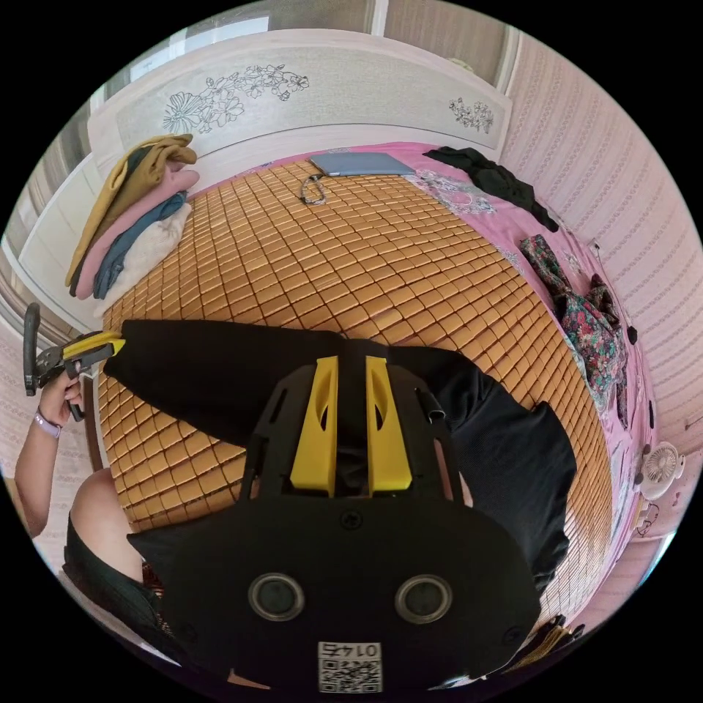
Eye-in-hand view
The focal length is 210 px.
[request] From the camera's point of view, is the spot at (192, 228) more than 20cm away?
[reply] yes
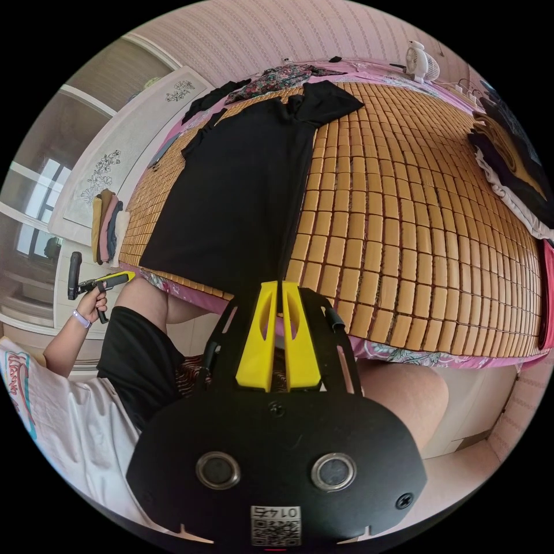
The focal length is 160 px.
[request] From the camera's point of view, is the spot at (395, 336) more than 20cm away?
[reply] no
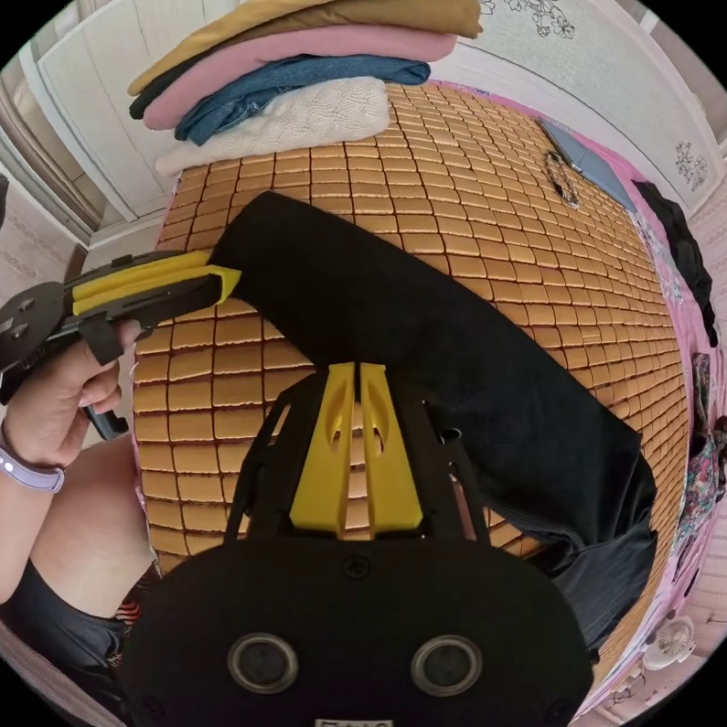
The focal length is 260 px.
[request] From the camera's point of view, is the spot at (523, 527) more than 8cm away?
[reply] yes
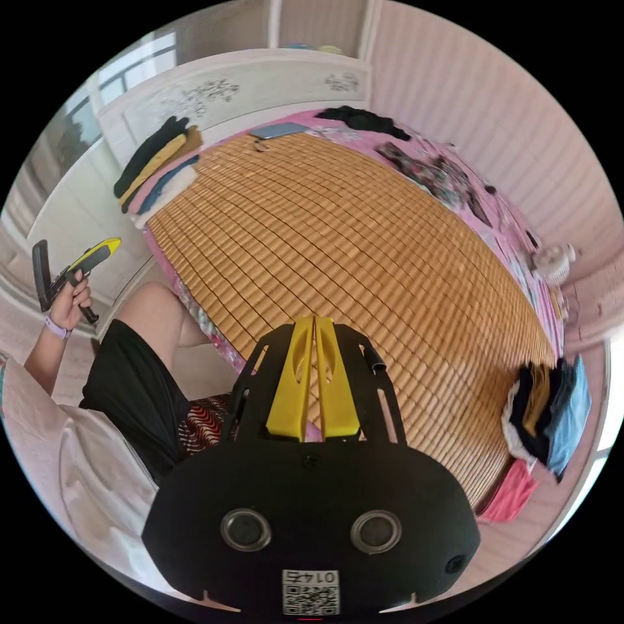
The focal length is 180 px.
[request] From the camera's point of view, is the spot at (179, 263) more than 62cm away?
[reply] no
